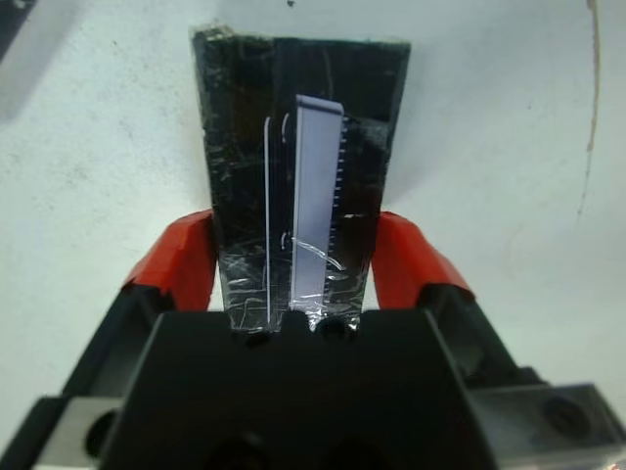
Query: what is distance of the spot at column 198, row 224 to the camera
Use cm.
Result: about 10.1cm
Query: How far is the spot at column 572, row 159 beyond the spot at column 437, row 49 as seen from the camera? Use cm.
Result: about 2.5cm
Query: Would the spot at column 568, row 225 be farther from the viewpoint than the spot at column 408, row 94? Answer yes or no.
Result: yes
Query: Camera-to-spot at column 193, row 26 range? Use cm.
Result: about 9.0cm
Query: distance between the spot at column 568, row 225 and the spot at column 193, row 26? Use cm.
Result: about 18.4cm
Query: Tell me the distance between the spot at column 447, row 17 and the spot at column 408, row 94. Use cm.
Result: about 2.5cm
